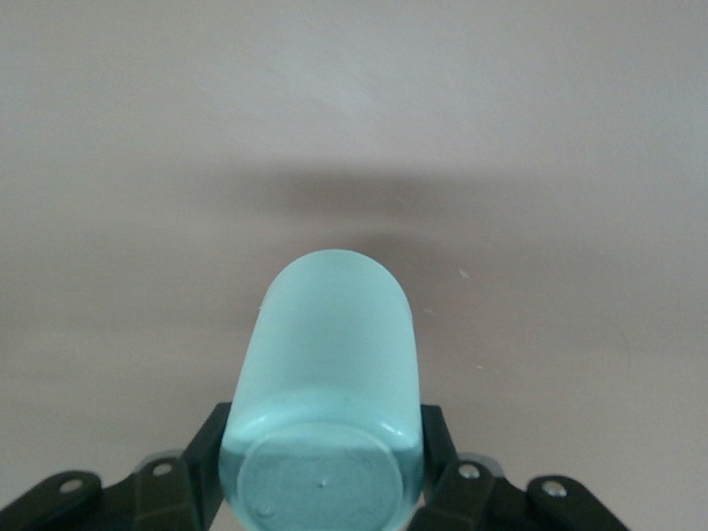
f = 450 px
[request] the depth at the surface at (18, 416)?
[reply] It's 37.6 cm away.
[request] Locate the cup and estimate the distance from the camera (centimeters). Don't guess: give None if it isn't shown.
[reply] (330, 354), 13.5 cm
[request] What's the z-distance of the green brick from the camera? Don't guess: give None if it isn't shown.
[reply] None
